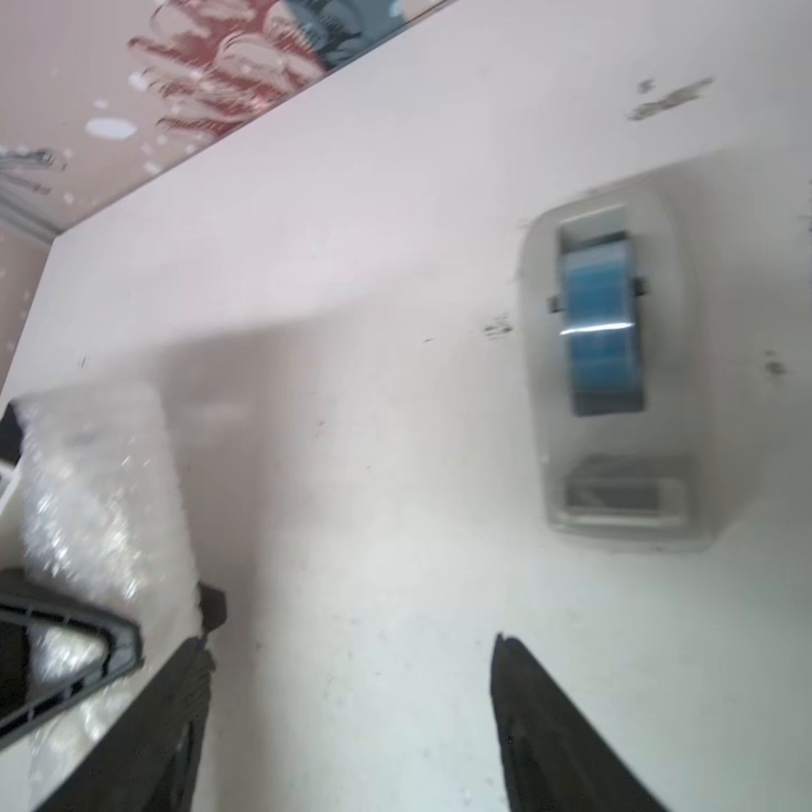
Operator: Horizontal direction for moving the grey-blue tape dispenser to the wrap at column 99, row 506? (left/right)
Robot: Left.
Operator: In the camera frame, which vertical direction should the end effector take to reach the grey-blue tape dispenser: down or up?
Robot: Up.
